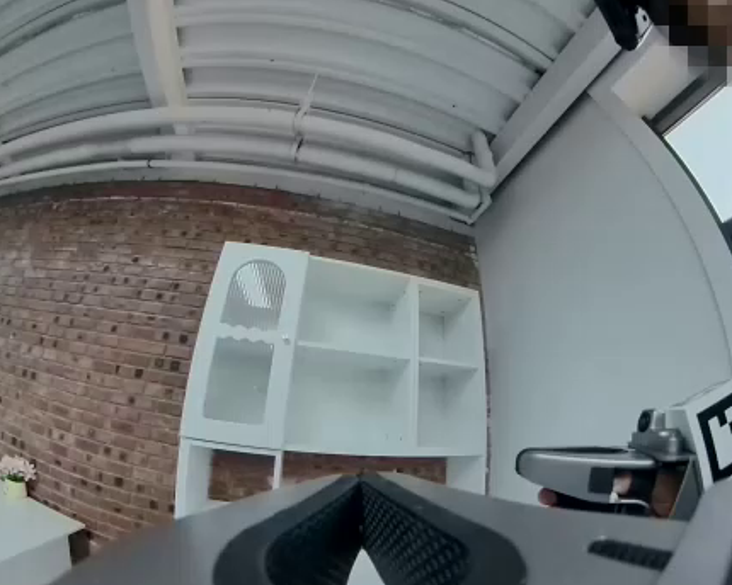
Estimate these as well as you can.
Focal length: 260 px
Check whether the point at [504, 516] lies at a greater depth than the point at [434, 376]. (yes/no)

no

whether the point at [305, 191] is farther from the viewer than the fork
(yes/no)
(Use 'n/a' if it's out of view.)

n/a

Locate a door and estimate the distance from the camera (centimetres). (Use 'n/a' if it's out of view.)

[244, 351], 68.9 centimeters

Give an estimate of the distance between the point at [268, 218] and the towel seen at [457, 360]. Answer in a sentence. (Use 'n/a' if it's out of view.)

n/a

